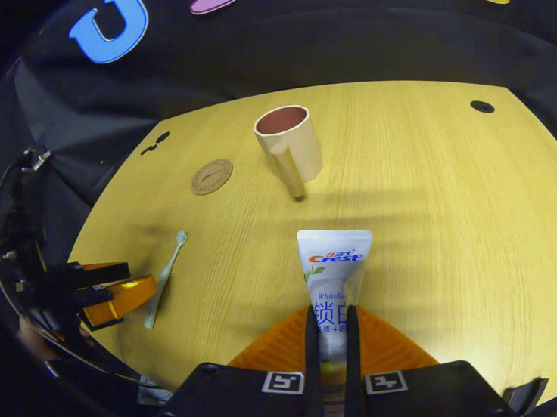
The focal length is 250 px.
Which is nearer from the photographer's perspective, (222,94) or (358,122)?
(358,122)

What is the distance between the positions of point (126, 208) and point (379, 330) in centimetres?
58.9

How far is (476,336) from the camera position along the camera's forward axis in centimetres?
15.5

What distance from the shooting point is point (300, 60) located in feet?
1.524

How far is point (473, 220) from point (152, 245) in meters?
0.506

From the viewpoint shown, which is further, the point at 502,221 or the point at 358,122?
the point at 358,122

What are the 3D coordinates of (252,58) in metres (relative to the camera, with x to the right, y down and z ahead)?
(-0.084, -0.401, 0.477)

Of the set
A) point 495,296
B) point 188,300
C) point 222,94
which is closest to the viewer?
point 495,296

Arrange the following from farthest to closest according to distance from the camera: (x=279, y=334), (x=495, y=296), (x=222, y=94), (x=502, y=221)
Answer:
(x=222, y=94) → (x=502, y=221) → (x=495, y=296) → (x=279, y=334)

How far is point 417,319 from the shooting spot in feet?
0.647

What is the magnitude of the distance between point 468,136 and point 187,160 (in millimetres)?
583

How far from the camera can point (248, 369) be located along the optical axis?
0.073 meters

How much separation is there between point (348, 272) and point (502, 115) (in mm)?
518

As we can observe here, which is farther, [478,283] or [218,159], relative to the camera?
[218,159]

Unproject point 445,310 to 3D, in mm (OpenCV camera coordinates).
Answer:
(167, 127, 189)

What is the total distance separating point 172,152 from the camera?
0.582 meters

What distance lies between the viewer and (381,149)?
35.4cm

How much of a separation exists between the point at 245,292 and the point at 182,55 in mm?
618

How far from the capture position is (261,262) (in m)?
0.307

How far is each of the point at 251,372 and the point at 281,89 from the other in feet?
2.157

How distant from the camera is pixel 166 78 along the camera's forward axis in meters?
0.551

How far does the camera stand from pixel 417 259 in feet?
0.774

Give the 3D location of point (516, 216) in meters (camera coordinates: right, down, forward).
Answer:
(0.308, 0.016, 0.204)
